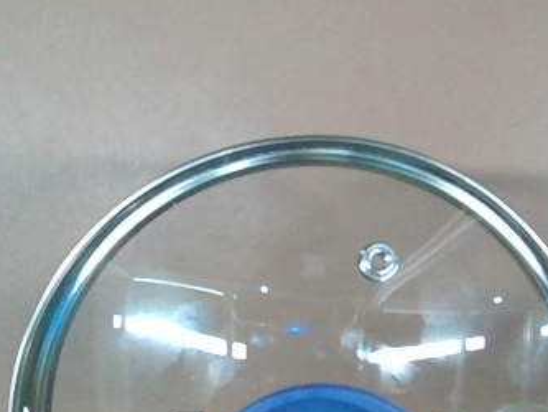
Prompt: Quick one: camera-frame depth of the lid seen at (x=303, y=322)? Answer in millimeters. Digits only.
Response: 304

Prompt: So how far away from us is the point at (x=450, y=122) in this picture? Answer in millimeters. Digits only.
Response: 314

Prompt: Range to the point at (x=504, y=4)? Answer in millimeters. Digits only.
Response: 308

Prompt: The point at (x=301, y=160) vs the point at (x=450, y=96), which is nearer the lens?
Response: point at (x=301, y=160)

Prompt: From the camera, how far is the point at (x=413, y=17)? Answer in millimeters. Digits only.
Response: 315

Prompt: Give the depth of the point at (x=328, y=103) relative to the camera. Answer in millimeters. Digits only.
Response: 323

